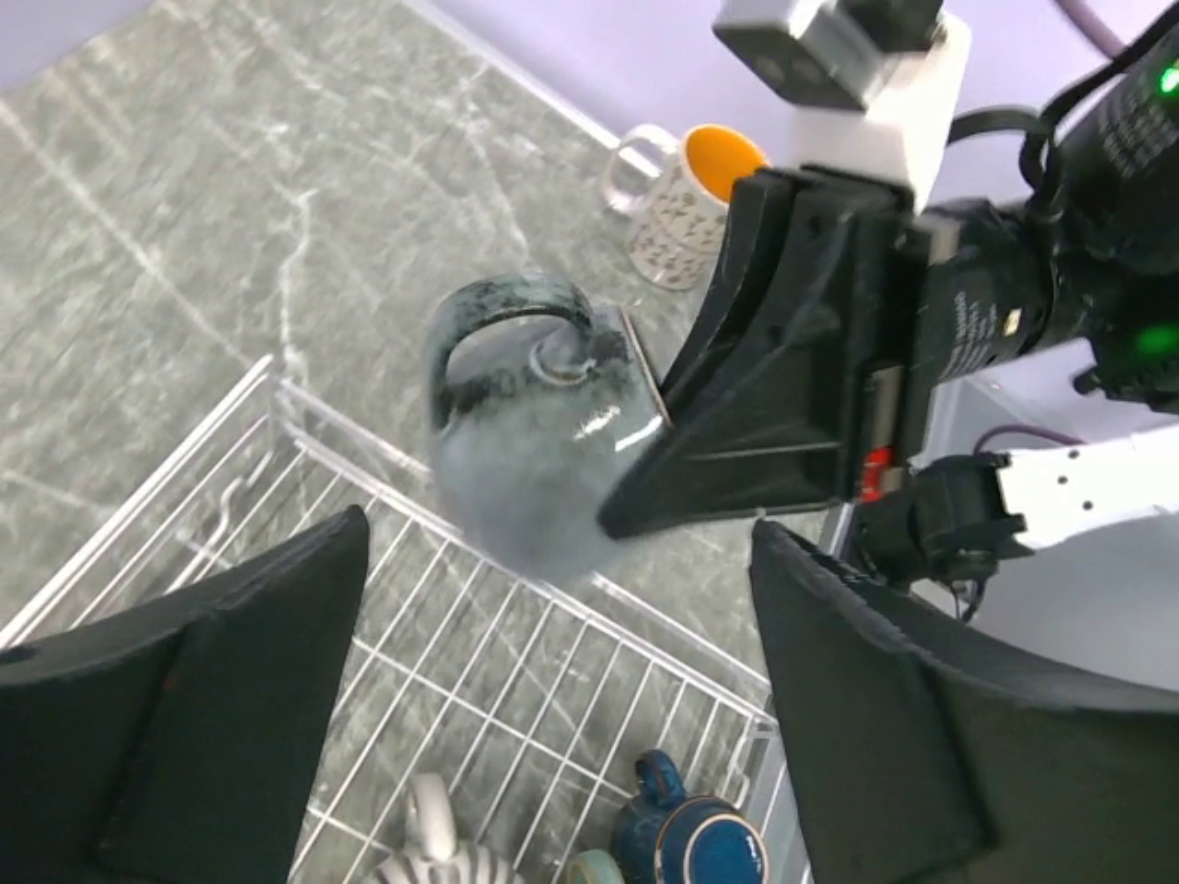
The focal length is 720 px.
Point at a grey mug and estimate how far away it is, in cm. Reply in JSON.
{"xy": [546, 406], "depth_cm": 22.1}
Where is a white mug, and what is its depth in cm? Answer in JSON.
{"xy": [435, 857], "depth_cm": 33.2}
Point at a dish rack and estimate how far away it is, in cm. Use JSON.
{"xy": [509, 686], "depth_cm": 48.2}
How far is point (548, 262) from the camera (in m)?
0.63
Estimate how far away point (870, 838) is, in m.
0.09
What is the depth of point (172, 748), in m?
0.08
